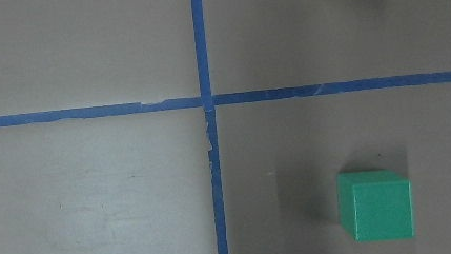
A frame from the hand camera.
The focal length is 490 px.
Is the strip of image to the left of the green cube @ [373, 198] wider than the strip to its right? Answer in JSON.
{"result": "yes"}

Where should a text box go to avoid covering the green cube @ [373, 198], left or right? Answer in JSON.
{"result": "left"}

